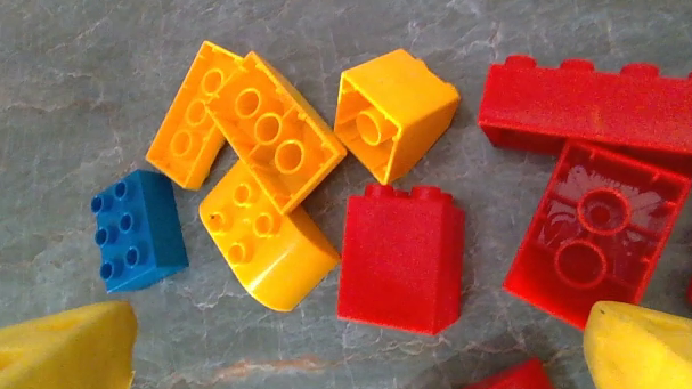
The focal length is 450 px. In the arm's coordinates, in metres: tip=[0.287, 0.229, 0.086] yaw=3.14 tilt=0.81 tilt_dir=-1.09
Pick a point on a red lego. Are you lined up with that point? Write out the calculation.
Red lego: at (403, 238)
Where the gripper would land, going straight down: (422, 308)
Gap right in the picture ≈ -0.005 m
Gap up in the picture ≈ 0.020 m
Picture right, in the arm's axes = (cos(yaw), sin(yaw)) = (cos(3.14), sin(3.14)) = (-1.000, 0.002)
Picture up, in the arm's axes = (-sin(yaw), cos(yaw)) = (-0.002, -1.000)
Move = gap right × picture right + gap up × picture up = -0.005 × (-1.000, 0.002) + 0.020 × (-0.002, -1.000) = (0.005, -0.020) m
New position = tip + move = (0.287, 0.229) + (0.005, -0.020) = (0.292, 0.209) m
Length of the move = √(0.005² + (-0.020)²) = 0.021 m
Lined up (within 0.02 m)? 0.021 ≥ 0.02, so no
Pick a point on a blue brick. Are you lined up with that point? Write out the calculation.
Blue brick: at (139, 238)
Where the gripper would land, going straight down: (422, 308)
Gap right in the picture ≈ -0.132 m
Gap up in the picture ≈ 0.024 m
Picture right, in the arm's axes = (cos(yaw), sin(yaw)) = (cos(3.14), sin(3.14)) = (-1.000, 0.002)
Picture up, in the arm's axes = (-sin(yaw), cos(yaw)) = (-0.002, -1.000)
Move = gap right × picture right + gap up × picture up = -0.132 × (-1.000, 0.002) + 0.024 × (-0.002, -1.000) = (0.132, -0.024) m
New position = tip + move = (0.287, 0.229) + (0.132, -0.024) = (0.419, 0.205) m
Length of the move = √(0.132² + (-0.024)²) = 0.134 m
Lined up (within 0.02 m)? 0.134 ≥ 0.02, so no
